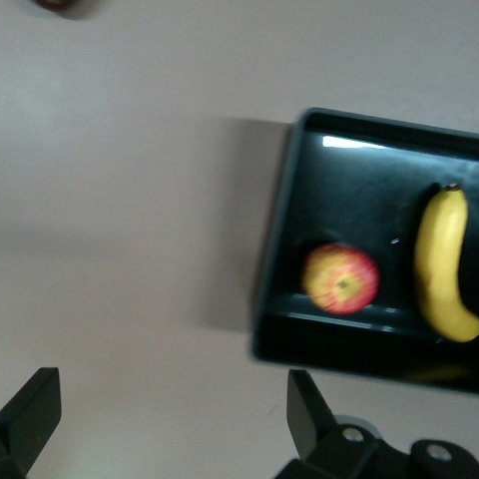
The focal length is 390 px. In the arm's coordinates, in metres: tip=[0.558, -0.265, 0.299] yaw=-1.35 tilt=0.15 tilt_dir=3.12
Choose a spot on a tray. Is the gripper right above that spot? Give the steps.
Tray: pixel (361, 175)
Where the gripper would land: (197, 237)
Error right in the picture ≈ 0.184 m
Error up in the picture ≈ 0.070 m
Picture right, in the arm's axes = (cos(yaw), sin(yaw)) = (cos(-1.35), sin(-1.35)) = (0.219, -0.976)
Picture up, in the arm's axes = (-sin(yaw), cos(yaw)) = (0.976, 0.219)
Move = error right × picture right + error up × picture up = 0.184 × (0.219, -0.976) + 0.070 × (0.976, 0.219) = (0.109, -0.164) m
New position = tip + move = (0.558, -0.265) + (0.109, -0.164) = (0.667, -0.429) m
Distance to move = √(0.109² + (-0.164)²) = 0.197 m
Lined up (within 0.02 m)? 0.197 ≥ 0.02, so no
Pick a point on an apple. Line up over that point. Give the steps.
Apple: pixel (339, 274)
Where the gripper would land: (197, 237)
Error right in the picture ≈ 0.145 m
Error up in the picture ≈ -0.024 m
Picture right, in the arm's axes = (cos(yaw), sin(yaw)) = (cos(-1.35), sin(-1.35)) = (0.219, -0.976)
Picture up, in the arm's axes = (-sin(yaw), cos(yaw)) = (0.976, 0.219)
Move = error right × picture right + error up × picture up = 0.145 × (0.219, -0.976) + (-0.024) × (0.976, 0.219) = (0.008, -0.147) m
New position = tip + move = (0.558, -0.265) + (0.008, -0.147) = (0.566, -0.412) m
Distance to move = √(0.008² + (-0.147)²) = 0.147 m
Lined up before moving (within 0.02 m)? 0.147 ≥ 0.02, so no
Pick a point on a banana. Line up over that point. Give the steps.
Banana: pixel (444, 222)
Where the gripper would land: (197, 237)
Error right in the picture ≈ 0.260 m
Error up in the picture ≈ 0.023 m
Picture right, in the arm's axes = (cos(yaw), sin(yaw)) = (cos(-1.35), sin(-1.35)) = (0.219, -0.976)
Picture up, in the arm's axes = (-sin(yaw), cos(yaw)) = (0.976, 0.219)
Move = error right × picture right + error up × picture up = 0.260 × (0.219, -0.976) + 0.023 × (0.976, 0.219) = (0.079, -0.249) m
New position = tip + move = (0.558, -0.265) + (0.079, -0.249) = (0.637, -0.514) m
Distance to move = √(0.079² + (-0.249)²) = 0.261 m
Lined up before moving (within 0.02 m)? 0.261 ≥ 0.02, so no
